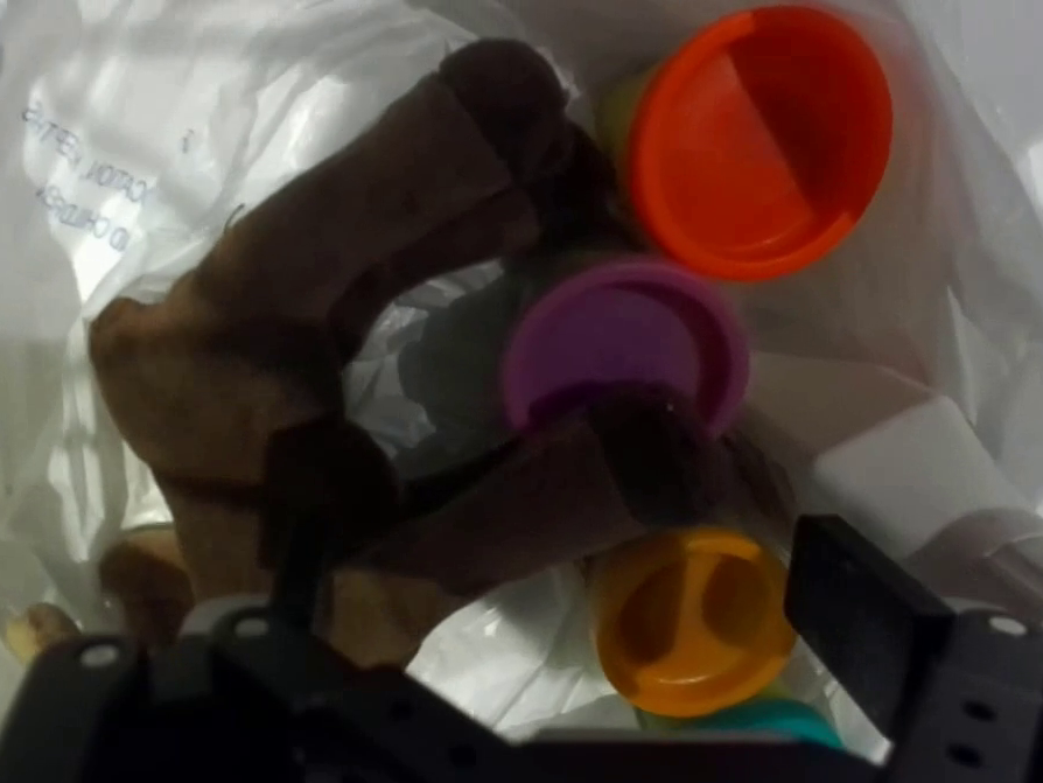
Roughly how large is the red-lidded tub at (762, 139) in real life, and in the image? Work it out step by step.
Real size ≈ 5.1 cm
Opposite edges: (681, 45), (840, 242)
Size in pixels = sqrt((840 - 681)^2 + (242 - 45)^2) = 253 px
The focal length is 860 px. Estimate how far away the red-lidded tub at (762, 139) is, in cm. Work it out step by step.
Distance = focal length * real size / size in pixels = 860 * 5.1 / 253 = 17.3 cm
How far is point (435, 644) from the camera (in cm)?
26.1
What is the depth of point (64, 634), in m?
0.197
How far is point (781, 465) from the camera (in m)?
0.198
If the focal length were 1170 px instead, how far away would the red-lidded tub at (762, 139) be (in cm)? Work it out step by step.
Distance = focal length * real size / size in pixels = 1170 * 5.1 / 253 = 23.6 cm
